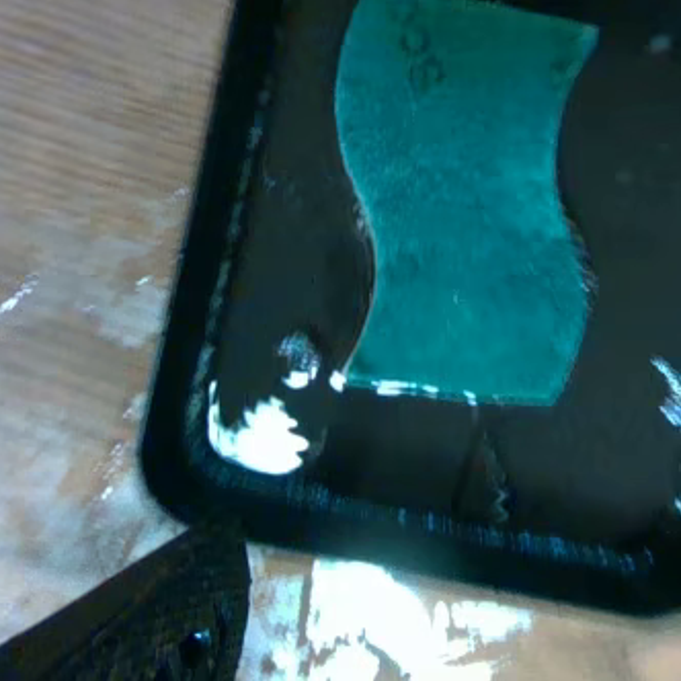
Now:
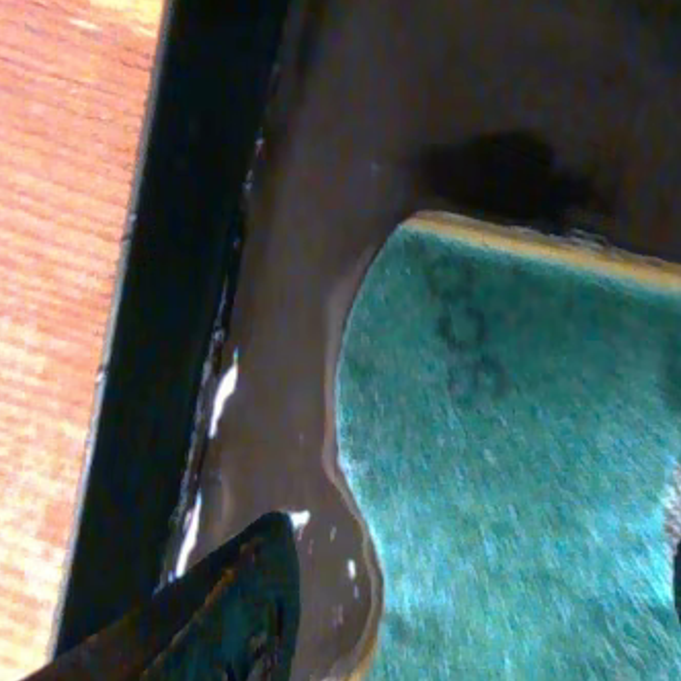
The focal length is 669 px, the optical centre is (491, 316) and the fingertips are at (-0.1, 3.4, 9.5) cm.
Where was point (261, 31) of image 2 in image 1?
out of view
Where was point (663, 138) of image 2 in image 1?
out of view
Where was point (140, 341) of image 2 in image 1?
[226, 84]
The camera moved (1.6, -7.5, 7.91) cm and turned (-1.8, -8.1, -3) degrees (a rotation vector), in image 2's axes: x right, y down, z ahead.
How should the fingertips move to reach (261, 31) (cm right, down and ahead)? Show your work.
In image 1: out of view, so can't triangulate
Depth ≈ 11.3 cm
Right of the camera = (x − centre x) × depth ÷ focal length = (261 − 491) × 11.3 ÷ 669 = -3.9 cm
Down from the camera = (y − centre y) × depth ÷ focal length = (31 − 316) × 11.3 ÷ 669 = -4.8 cm
From the fingertips = (right, down, depth) − fingertips = (-3.9, -4.8, 11.3) − (-0.1, 3.4, 9.5) = (-3.8, -8.2, 1.8) cm
Between the fingers? no
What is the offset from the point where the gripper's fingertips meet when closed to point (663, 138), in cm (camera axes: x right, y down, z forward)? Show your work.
In image 1: out of view, so can't triangulate
Depth ≈ 12.3 cm
Right of the camera = (x − centre x) × depth ÷ focal length = (663 − 491) × 12.3 ÷ 669 = 3.2 cm
Down from the camera = (y − centre y) × depth ÷ focal length = (138 − 316) × 12.3 ÷ 669 = -3.3 cm
From the fingertips = (right, down, depth) − fingertips = (3.2, -3.3, 12.3) − (-0.1, 3.4, 9.5) = (3.3, -6.7, 2.8) cm
Between the fingers? no
